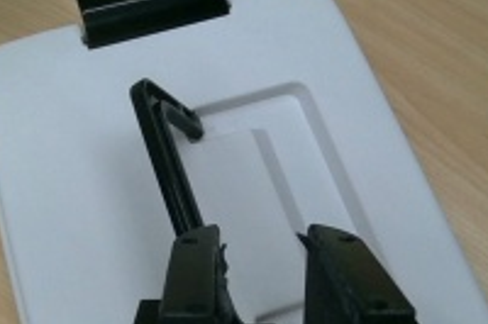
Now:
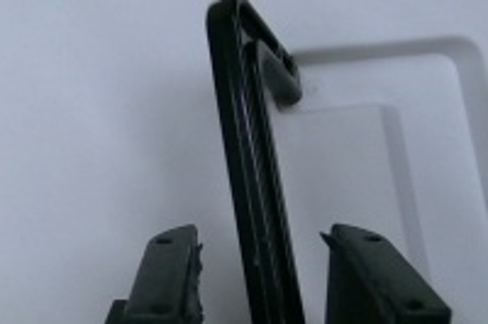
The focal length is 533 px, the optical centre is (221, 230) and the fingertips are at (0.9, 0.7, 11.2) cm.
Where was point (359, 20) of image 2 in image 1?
[234, 81]
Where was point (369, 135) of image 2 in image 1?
[250, 149]
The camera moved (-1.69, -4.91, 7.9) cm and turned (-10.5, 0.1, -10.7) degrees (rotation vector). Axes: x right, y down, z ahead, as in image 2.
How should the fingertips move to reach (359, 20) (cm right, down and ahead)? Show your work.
Same point in image 1: (234, 81)
Lens distortion: small
Corrected for the turn = (234, 81) rotated by (10.5, -0.1, 10.7) degrees = (273, -25)
Parallax in x = 273 - 359 = -86 px
Pixels from centre = 273 - 221 = 52 px
Depth = (focal length × move right - pixels from centre × move ahead) / parallax = (533 × (-1.69) - 52 × 7.9) / (-86) = (-900.77 - 410.8) / (-86) = -1311.57 / (-86) = 15.3 cm
Right of the camera = (x - centre x) × depth / focal length = (359 - 221) × 15.3 / 533 = 4.0 cm
Down from the camera = (y - centre y) × depth / focal length = (20 - 230) × 15.3 / 533 = -6.0 cm
From the fingertips = (right, down, depth) - fingertips = (4.0, -6.0, 15.3) - (0.9, 0.7, 11.2) = (3.1, -6.7, 4.1) cm
Would the fingertips close on that exact spot? no
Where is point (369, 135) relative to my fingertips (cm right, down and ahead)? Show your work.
Same point in image 1: (250, 149)
Lens distortion: small
Corrected for the turn = (250, 149) rotated by (10.5, -0.1, 10.7) degrees = (275, 53)
Parallax in x = 275 - 369 = -94 px
Pixels from centre = 275 - 221 = 54 px
Depth = (focal length × move right - pixels from centre × move ahead) / parallax = (533 × (-1.69) - 54 × 7.9) / (-94) = (-900.77 - 426.6) / (-94) = -1327.37 / (-94) = 14.1 cm
Right of the camera = (x - centre x) × depth / focal length = (369 - 221) × 14.1 / 533 = 3.9 cm
Down from the camera = (y - centre y) × depth / focal length = (135 - 230) × 14.1 / 533 = -2.5 cm
From the fingertips = (right, down, depth) - fingertips = (3.9, -2.5, 14.1) - (0.9, 0.7, 11.2) = (3.0, -3.2, 2.9) cm
Would the fingertips close on that exact spot? no
